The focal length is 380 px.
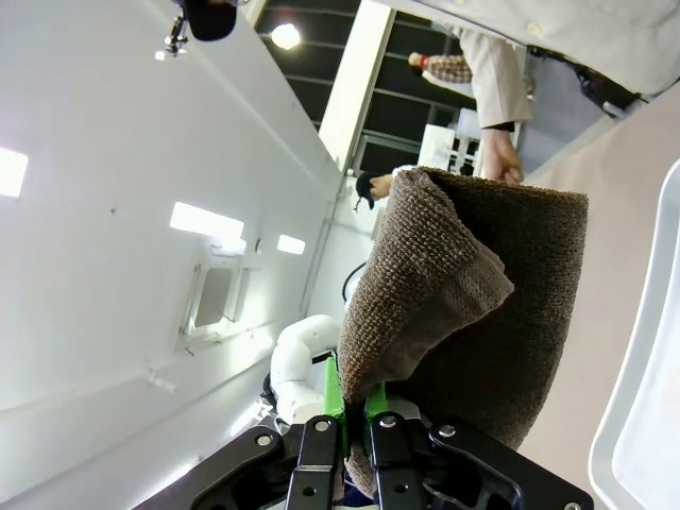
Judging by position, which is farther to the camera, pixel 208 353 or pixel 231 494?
pixel 208 353

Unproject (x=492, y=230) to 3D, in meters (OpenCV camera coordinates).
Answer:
(0.050, -0.011, 0.120)

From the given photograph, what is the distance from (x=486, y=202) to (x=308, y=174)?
447.2 centimetres

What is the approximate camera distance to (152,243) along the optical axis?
7.140ft

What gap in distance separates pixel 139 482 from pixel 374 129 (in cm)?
529.2

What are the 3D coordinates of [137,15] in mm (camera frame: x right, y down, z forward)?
(-1001, -1219, 1455)

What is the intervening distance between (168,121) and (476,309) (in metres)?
2.31

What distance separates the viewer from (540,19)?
1.377 feet

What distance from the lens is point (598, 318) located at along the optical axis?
0.46m

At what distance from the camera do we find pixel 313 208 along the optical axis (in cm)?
492.5

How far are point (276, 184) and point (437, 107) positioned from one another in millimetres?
3069

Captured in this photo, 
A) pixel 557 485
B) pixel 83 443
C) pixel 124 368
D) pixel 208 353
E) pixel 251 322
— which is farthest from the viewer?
pixel 251 322

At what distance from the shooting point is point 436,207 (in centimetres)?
10.9

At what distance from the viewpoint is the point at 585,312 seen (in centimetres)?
49.7

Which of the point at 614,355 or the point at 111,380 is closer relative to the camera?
the point at 614,355

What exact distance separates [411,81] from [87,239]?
16.421 ft

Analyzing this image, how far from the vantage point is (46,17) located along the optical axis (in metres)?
0.98

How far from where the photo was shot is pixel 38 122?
1.18m

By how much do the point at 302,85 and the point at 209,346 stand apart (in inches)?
154.98

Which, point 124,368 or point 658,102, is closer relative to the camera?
point 658,102

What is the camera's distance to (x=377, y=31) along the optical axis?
4.99 meters

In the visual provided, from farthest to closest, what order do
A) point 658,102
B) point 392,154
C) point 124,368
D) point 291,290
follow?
point 392,154 > point 291,290 > point 124,368 > point 658,102

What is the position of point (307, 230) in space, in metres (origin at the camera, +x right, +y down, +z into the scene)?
(-0.418, -0.413, 4.949)
